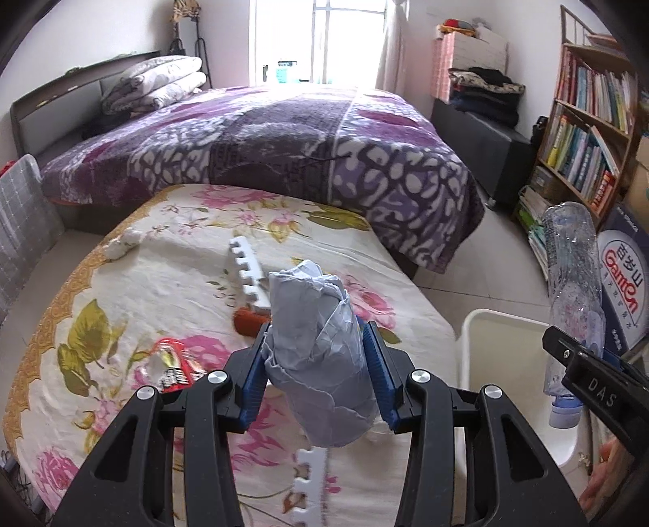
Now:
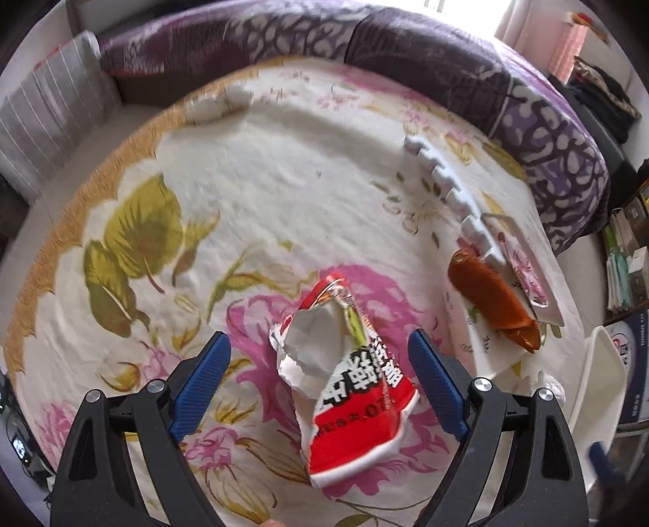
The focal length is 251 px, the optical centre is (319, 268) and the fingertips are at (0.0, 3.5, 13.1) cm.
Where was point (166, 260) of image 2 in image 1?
[103, 350]
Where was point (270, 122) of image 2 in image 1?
[152, 253]
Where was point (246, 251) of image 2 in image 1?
[141, 339]
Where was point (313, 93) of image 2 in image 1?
[178, 224]
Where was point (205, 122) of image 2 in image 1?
[116, 259]
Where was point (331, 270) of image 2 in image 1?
[182, 341]
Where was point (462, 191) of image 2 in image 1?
[251, 269]
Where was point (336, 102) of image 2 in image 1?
[190, 228]
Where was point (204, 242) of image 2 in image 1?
[121, 337]
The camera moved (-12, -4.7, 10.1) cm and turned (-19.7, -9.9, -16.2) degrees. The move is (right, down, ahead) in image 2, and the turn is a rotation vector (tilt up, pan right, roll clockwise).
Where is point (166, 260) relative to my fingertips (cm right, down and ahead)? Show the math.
Match in image 1: (103, 350)
Lens distortion: too large to triangulate
Estimated depth ≈ 16.3 cm
Right of the camera ≈ -11.6 cm
Down from the camera ≈ -0.6 cm
From the fingertips = (right, down, depth) − fingertips = (-11.6, -0.6, 16.3) − (0.0, 3.5, 13.1) = (-11.6, -4.1, 3.2) cm
If I closed now, would that point be between the fingertips? no
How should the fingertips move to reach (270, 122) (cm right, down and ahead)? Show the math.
Match in image 1: (152, 253)
Lens distortion: too large to triangulate
Estimated depth ≈ 22.3 cm
Right of the camera ≈ -5.1 cm
Down from the camera ≈ -15.1 cm
From the fingertips = (right, down, depth) − fingertips = (-5.1, -15.1, 22.3) − (0.0, 3.5, 13.1) = (-5.1, -18.6, 9.2) cm
If I closed now, would that point be between the fingertips? no
